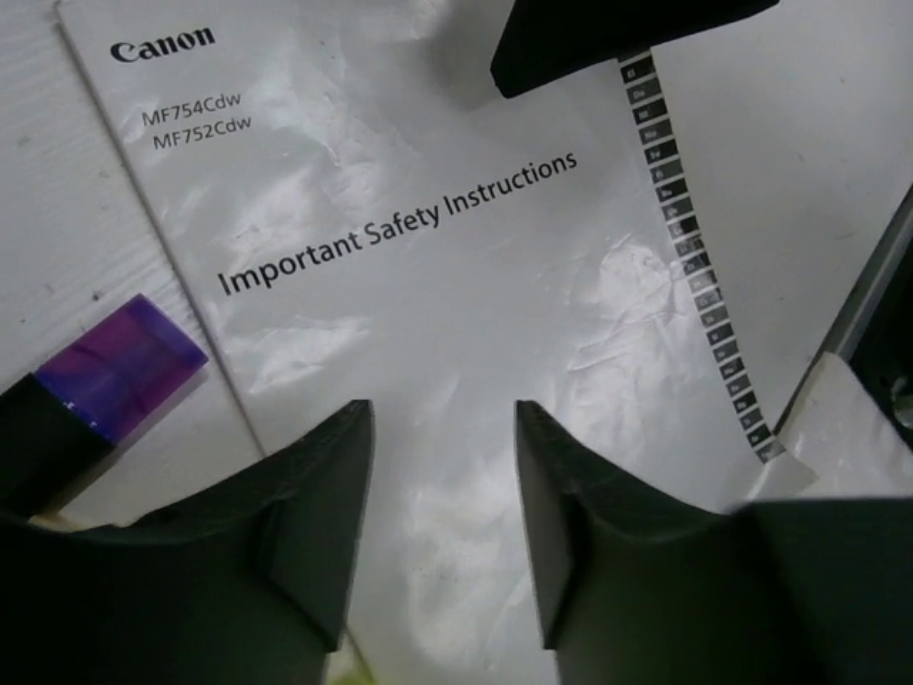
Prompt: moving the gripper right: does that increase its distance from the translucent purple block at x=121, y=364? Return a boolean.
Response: true

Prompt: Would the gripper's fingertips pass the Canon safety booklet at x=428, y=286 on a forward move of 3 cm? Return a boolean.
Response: false

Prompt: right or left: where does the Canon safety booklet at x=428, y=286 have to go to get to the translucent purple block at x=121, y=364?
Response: left

